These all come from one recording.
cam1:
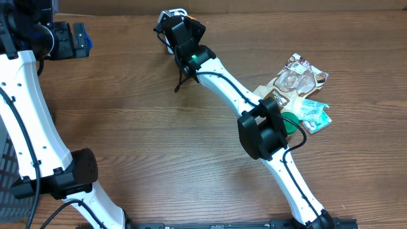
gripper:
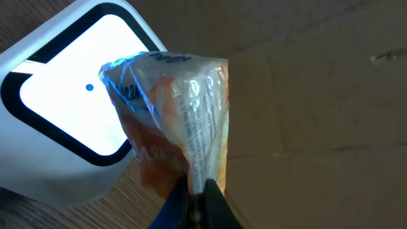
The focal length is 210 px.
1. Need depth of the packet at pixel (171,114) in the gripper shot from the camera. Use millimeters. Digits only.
72
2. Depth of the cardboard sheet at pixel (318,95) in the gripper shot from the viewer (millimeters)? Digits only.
200
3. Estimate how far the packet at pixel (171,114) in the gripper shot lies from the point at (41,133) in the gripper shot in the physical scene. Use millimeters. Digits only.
77
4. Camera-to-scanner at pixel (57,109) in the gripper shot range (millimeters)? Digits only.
106
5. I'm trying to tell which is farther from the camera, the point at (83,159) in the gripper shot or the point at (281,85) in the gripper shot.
point at (281,85) in the gripper shot
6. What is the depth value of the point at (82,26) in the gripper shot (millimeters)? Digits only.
114
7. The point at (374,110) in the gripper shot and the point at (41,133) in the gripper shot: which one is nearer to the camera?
point at (41,133) in the gripper shot
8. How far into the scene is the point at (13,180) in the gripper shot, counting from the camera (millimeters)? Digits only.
106
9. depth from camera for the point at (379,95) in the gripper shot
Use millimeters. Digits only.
179
